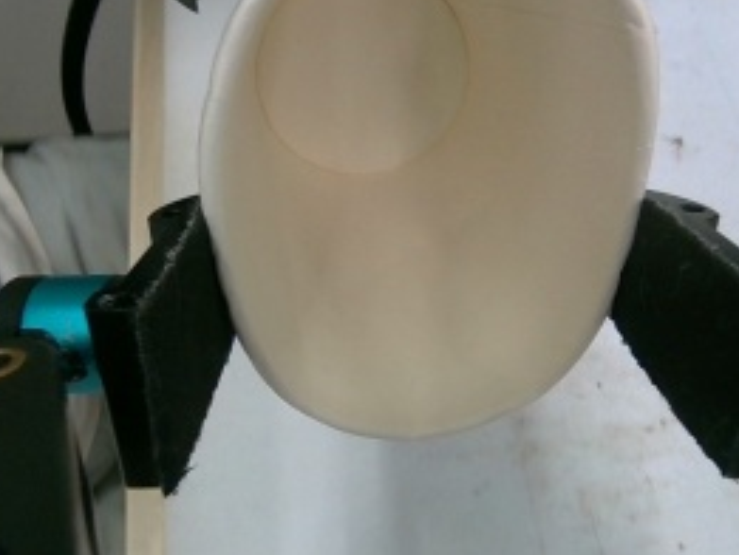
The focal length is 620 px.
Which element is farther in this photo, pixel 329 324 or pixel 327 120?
pixel 327 120

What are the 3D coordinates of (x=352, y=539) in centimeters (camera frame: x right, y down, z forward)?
(-0.6, 9.9, 23.5)

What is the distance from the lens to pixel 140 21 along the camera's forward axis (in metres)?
0.319

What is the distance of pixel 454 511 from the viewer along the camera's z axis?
0.241m

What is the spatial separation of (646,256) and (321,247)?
0.220ft

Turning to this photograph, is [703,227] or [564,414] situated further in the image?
[564,414]

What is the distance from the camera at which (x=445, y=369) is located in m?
0.121

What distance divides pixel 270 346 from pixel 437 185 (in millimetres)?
73

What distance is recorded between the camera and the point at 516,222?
5.17 inches

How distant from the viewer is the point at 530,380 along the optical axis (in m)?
0.115

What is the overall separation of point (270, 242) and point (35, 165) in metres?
0.336

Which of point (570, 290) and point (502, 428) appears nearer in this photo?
point (570, 290)

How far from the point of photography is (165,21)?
319 mm

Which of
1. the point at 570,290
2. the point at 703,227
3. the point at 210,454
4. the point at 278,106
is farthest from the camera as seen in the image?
the point at 210,454

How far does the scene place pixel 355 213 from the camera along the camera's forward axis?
0.152m

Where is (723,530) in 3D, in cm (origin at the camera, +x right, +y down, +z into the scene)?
(14.2, 10.2, 24.6)

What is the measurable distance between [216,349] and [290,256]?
0.031 metres

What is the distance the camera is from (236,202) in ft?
0.318

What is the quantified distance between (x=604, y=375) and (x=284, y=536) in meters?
0.148

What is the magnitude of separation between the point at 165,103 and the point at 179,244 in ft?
0.787

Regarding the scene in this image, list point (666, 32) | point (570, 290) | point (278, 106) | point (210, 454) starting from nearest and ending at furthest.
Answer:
1. point (570, 290)
2. point (278, 106)
3. point (210, 454)
4. point (666, 32)

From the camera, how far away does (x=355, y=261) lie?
0.139 meters

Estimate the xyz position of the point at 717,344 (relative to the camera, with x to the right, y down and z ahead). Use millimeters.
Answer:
(48, 9, 84)
